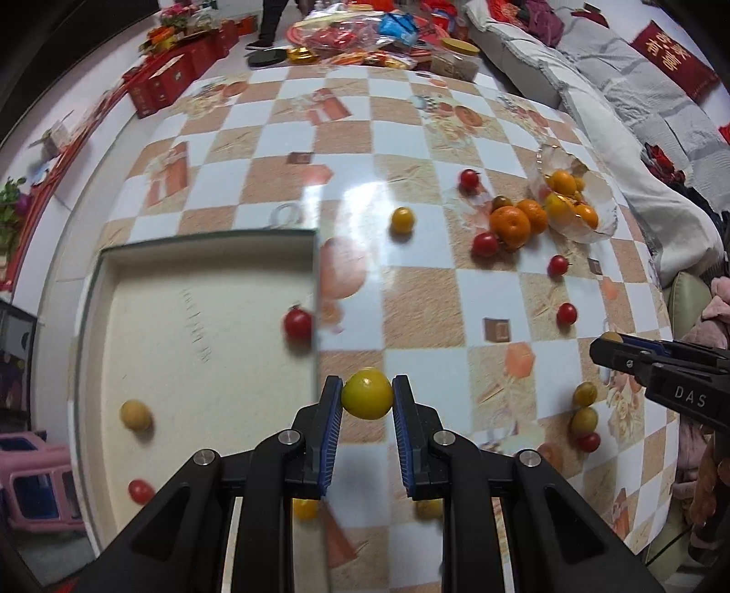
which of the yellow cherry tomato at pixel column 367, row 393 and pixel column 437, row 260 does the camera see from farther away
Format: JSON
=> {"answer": "pixel column 437, row 260"}
